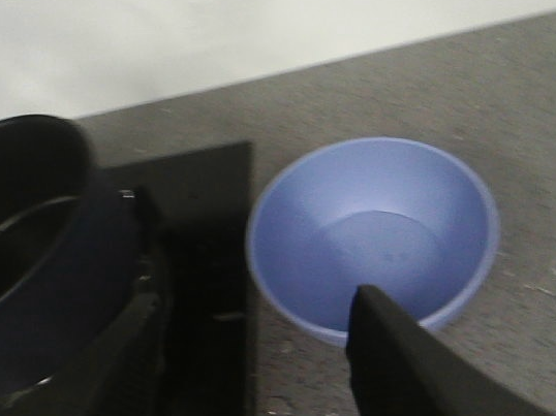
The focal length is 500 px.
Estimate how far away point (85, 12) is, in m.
0.501
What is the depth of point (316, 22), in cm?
52.6
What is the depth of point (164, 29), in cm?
52.0
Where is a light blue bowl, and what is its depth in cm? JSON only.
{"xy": [391, 214], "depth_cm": 38.1}
